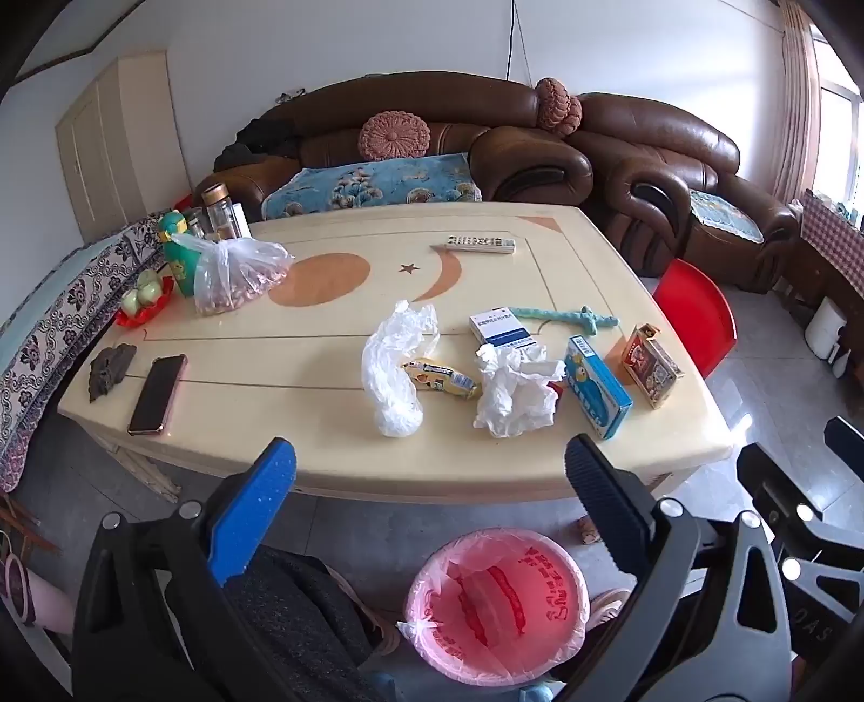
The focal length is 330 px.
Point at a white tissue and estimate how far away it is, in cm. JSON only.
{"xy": [517, 400], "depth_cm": 33.6}
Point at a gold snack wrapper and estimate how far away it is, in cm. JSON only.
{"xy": [427, 373], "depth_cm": 39.3}
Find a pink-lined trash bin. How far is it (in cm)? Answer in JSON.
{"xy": [496, 608], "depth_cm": 53.1}
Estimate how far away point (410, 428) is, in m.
0.340
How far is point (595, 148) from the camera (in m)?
1.256
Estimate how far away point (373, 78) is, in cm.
140.6
